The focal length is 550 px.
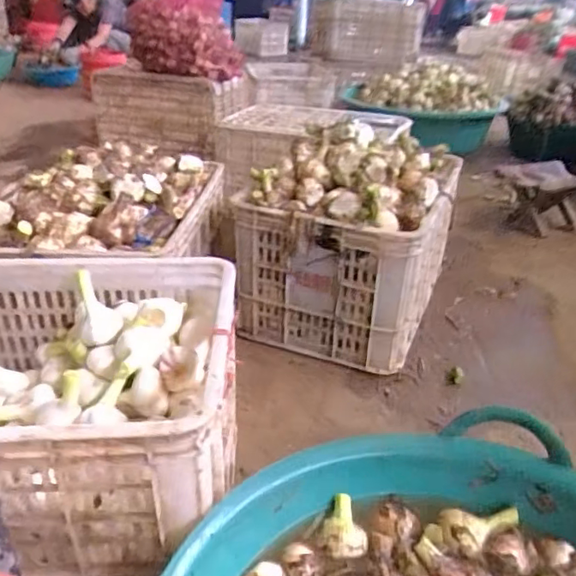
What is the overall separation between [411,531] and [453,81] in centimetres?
219.0

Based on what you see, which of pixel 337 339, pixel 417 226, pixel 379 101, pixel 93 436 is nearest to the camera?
pixel 93 436

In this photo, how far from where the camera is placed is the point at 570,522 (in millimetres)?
577

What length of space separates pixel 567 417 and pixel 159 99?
74.04 inches

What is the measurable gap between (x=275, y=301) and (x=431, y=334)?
34.0 centimetres

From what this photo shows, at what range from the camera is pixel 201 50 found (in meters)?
2.08

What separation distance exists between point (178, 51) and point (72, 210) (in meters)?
1.36

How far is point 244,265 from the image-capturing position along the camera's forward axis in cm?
106.6

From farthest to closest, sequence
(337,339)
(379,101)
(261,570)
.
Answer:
(379,101)
(337,339)
(261,570)

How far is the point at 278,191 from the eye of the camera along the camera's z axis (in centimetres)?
98.1

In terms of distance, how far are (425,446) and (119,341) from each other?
0.38 meters

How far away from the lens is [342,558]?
0.56 m

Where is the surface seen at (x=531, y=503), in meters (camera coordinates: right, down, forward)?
(0.263, 0.232, 0.597)

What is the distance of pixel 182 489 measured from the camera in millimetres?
506

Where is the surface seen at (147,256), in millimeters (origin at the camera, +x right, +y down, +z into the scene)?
(-206, -46, 812)

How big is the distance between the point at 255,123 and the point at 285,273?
786 mm

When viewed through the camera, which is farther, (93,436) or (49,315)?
(49,315)

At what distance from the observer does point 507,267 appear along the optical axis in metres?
1.48

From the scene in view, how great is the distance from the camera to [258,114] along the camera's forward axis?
1.71 m

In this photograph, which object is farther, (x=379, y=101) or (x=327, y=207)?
(x=379, y=101)

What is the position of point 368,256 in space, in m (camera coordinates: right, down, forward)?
(0.134, -0.052, 0.928)

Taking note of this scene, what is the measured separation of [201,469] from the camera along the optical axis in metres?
0.51

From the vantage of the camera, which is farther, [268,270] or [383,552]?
[268,270]
